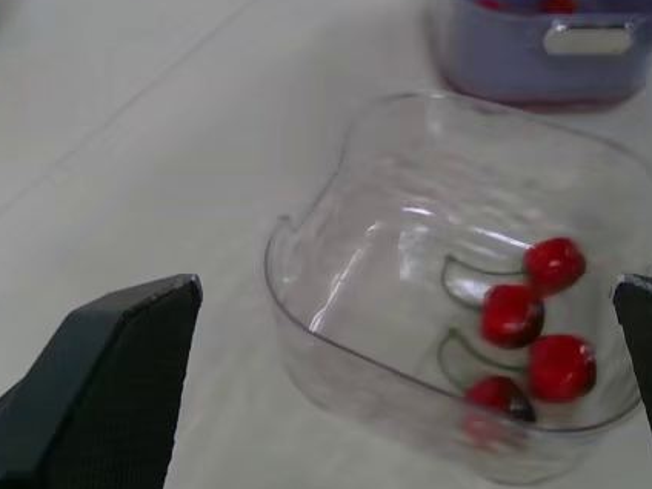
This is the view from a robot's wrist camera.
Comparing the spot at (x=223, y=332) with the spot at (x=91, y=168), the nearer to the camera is the spot at (x=223, y=332).
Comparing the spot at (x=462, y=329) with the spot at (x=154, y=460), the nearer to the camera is the spot at (x=154, y=460).
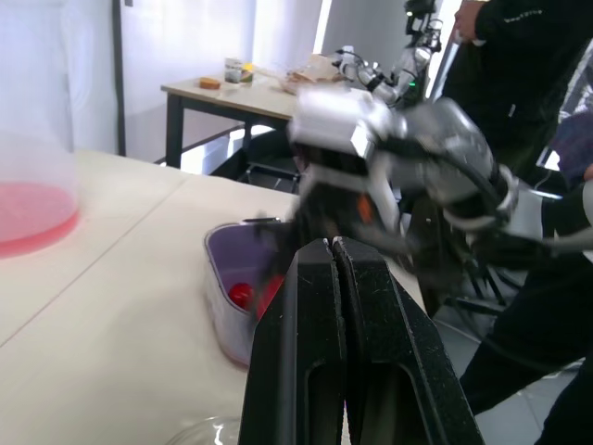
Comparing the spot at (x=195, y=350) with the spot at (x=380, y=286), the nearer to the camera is the spot at (x=380, y=286).
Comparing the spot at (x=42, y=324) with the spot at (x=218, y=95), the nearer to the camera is the spot at (x=42, y=324).
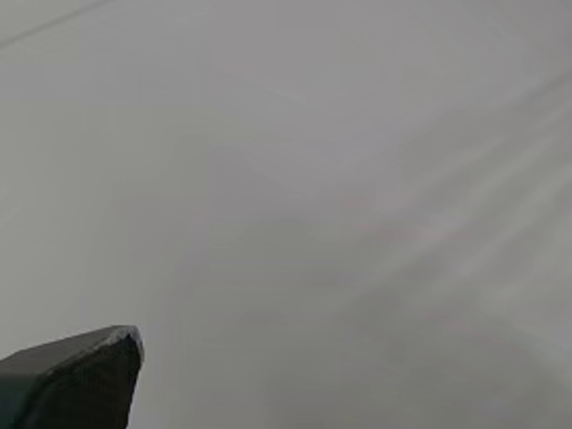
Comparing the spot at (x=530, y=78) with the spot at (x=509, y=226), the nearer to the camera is the spot at (x=509, y=226).
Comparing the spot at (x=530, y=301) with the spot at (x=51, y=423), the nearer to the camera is the spot at (x=51, y=423).
